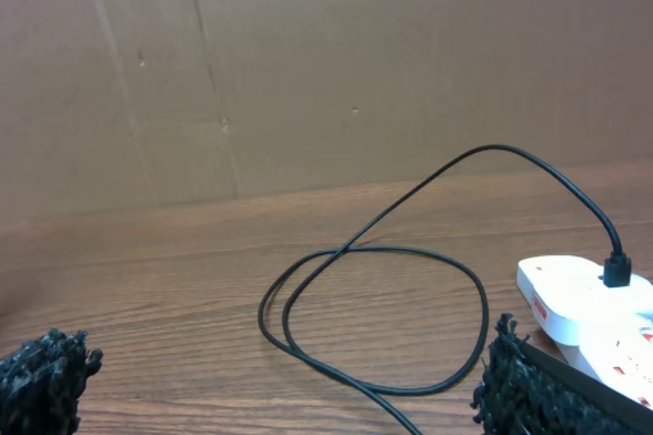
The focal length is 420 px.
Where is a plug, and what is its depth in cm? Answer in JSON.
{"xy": [619, 262], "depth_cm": 26.4}
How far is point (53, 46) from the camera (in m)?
0.598
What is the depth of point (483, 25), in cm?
52.4
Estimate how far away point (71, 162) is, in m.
0.674
